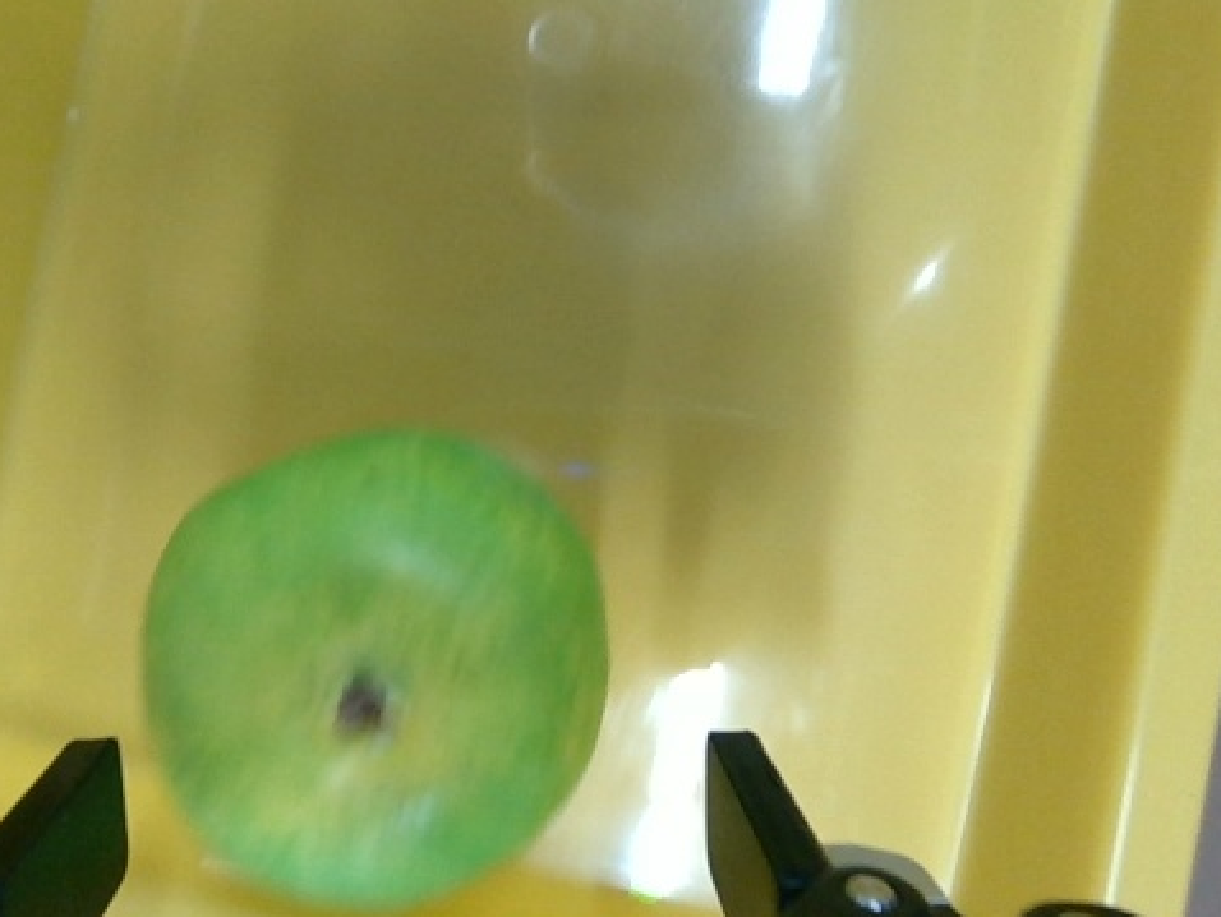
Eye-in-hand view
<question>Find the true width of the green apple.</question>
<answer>71 mm</answer>
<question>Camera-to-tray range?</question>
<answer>183 mm</answer>
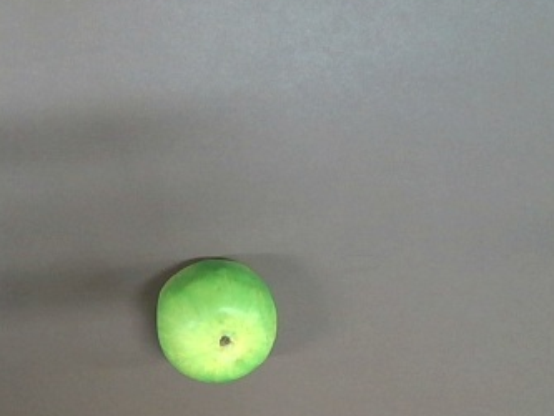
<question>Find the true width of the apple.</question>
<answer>77 mm</answer>
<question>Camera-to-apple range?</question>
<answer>393 mm</answer>
